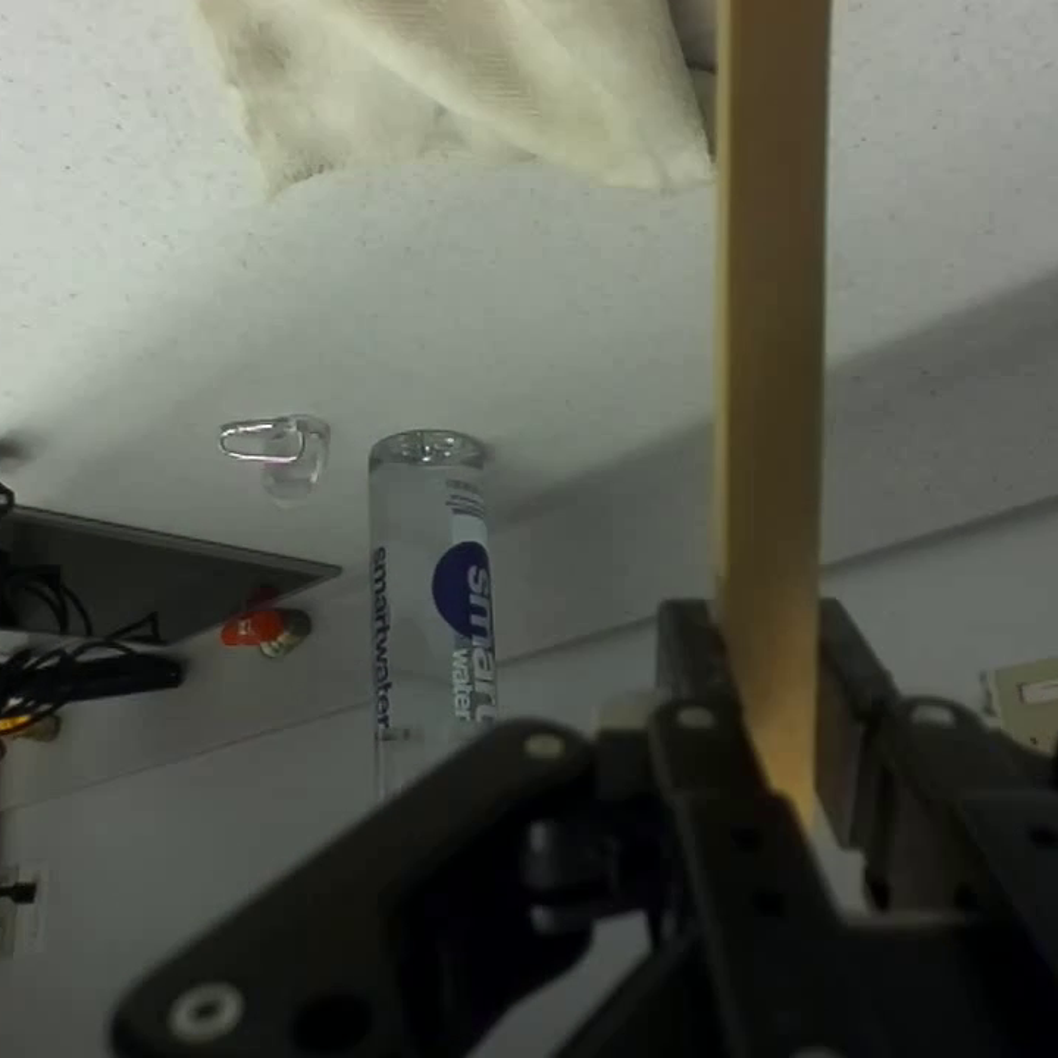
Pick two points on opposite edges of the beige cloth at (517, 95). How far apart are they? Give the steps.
Real size ≈ 16.5 cm
Endpoints: (237, 95), (692, 95)
Size in the image = 692 - 237 = 455 px
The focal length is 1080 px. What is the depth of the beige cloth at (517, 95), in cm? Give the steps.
Distance from the camera = focal length * real size / size in the image = 1080 * 16.5 / 455 = 39.2 cm
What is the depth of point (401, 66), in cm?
36.0
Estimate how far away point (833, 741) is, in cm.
14.3
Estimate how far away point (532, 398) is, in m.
0.651
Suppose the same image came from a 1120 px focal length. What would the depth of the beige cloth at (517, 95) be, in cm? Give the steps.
Distance from the camera = focal length * real size / size in the image = 1120 * 16.5 / 455 = 40.6 cm
